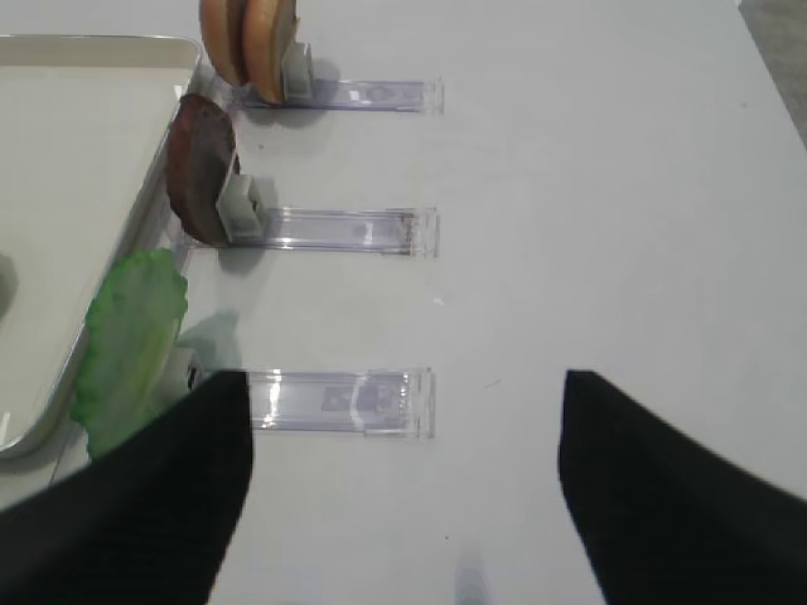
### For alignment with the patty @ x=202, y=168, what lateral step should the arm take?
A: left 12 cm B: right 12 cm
A: left 12 cm

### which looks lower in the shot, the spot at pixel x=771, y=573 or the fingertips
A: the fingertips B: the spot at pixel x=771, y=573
B: the spot at pixel x=771, y=573

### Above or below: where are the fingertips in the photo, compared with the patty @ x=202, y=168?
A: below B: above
A: below

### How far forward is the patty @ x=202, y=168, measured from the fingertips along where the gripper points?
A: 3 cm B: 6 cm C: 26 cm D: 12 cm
C: 26 cm

